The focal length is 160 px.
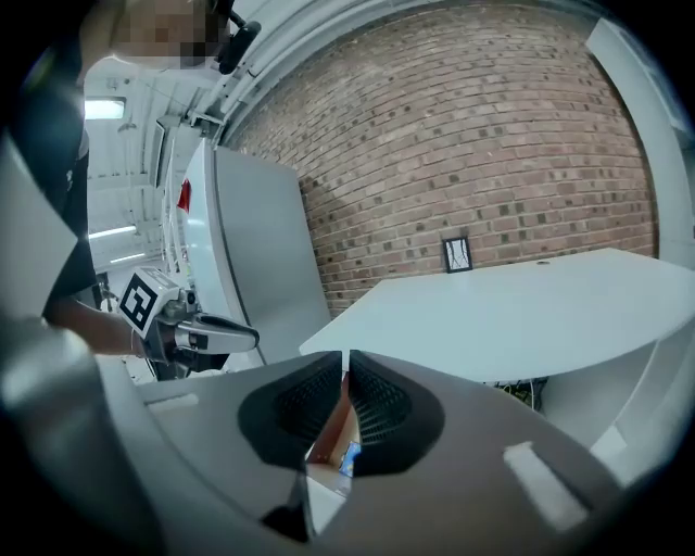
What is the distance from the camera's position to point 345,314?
518 mm

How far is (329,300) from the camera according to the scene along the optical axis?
1.083 m

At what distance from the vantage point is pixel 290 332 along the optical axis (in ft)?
2.417

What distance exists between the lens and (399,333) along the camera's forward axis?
33.6 centimetres

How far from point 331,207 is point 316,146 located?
424 mm

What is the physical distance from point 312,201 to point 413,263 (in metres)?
0.703

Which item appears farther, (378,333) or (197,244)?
(197,244)

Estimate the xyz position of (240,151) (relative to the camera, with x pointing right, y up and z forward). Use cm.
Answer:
(-108.3, 122.9, 126.0)

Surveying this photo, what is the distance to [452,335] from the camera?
0.274m

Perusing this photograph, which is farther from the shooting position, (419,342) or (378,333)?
(378,333)

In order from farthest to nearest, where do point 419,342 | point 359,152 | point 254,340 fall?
point 359,152 → point 419,342 → point 254,340

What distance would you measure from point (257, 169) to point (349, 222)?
0.539 metres

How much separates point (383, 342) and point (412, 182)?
704 millimetres

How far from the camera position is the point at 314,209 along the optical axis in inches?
38.43

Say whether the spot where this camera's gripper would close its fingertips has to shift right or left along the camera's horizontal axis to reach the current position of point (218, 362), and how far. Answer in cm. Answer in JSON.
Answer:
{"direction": "left", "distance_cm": 18.6}

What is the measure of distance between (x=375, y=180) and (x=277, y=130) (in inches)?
37.69

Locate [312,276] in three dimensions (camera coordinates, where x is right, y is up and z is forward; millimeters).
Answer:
(-205, -20, 935)

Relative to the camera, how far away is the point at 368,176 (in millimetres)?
768

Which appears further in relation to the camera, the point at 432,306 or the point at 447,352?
the point at 432,306

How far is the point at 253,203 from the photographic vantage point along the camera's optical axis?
25.11 inches

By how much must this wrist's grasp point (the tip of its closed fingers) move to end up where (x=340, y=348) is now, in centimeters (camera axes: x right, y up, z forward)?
(-0.9, -10.8, 22.7)

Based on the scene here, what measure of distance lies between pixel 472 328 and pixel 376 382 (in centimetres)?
30.9

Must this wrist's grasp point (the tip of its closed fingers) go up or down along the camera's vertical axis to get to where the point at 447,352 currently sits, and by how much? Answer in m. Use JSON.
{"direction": "down", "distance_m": 0.080}

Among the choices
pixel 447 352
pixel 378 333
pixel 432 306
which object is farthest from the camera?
pixel 432 306

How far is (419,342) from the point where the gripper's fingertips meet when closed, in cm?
24.3

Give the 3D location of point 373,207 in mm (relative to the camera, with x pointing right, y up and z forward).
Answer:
(129, 332, 800)

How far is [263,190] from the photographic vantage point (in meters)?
0.688
